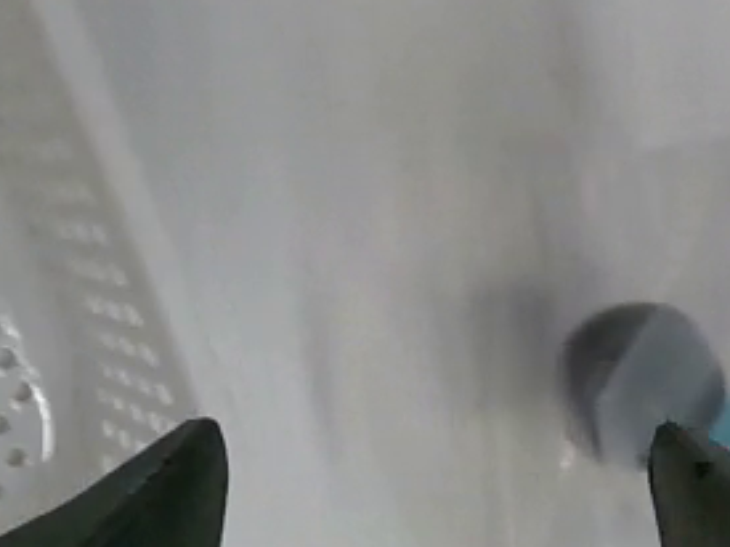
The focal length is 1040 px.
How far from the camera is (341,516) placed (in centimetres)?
39.1

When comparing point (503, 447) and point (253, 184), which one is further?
point (503, 447)

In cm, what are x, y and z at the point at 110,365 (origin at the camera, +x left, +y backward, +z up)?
(7.5, -31.4, -2.7)

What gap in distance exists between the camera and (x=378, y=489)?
397mm

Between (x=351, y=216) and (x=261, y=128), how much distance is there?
0.05 meters

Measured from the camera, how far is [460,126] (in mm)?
401

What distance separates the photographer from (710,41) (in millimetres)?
458

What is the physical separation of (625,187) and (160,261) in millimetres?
242

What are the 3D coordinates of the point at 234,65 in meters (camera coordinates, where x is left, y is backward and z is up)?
(0.043, -0.360, 0.071)

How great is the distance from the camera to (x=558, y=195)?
42.5cm

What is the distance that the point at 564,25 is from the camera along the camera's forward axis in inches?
16.55

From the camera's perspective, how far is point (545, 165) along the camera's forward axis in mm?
421

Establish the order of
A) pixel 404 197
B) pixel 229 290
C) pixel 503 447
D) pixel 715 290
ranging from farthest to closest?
pixel 715 290 → pixel 503 447 → pixel 404 197 → pixel 229 290

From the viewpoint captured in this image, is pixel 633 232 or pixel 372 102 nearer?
pixel 372 102

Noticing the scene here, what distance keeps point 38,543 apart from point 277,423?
280 millimetres

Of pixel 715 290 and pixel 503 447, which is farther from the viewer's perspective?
pixel 715 290

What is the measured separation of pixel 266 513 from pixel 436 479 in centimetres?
7.2

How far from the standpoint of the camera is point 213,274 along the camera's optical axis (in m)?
0.36

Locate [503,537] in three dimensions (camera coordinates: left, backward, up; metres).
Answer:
(-0.058, -0.425, -0.110)

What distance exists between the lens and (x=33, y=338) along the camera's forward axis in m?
0.33

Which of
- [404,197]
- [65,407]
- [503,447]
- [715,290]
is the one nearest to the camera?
[65,407]

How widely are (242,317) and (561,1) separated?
0.599 feet

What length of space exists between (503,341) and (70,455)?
0.566 feet
